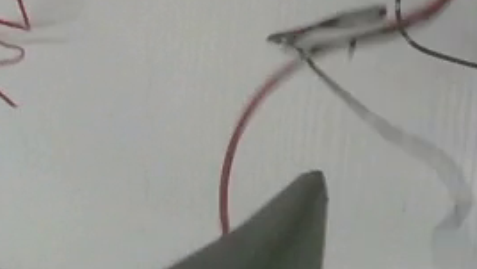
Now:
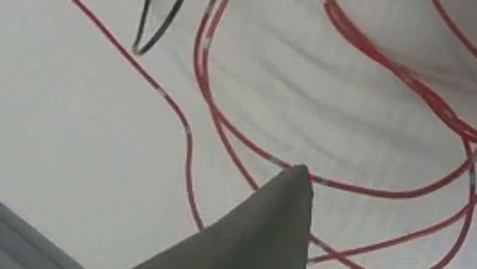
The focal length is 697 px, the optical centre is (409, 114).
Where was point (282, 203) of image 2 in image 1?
on the gripper
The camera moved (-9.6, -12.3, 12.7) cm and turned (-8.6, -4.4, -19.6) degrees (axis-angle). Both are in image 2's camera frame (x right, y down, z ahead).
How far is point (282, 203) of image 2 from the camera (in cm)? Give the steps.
In image 1: it moves with the camera, so can't triangulate
Depth ≈ 12.2 cm
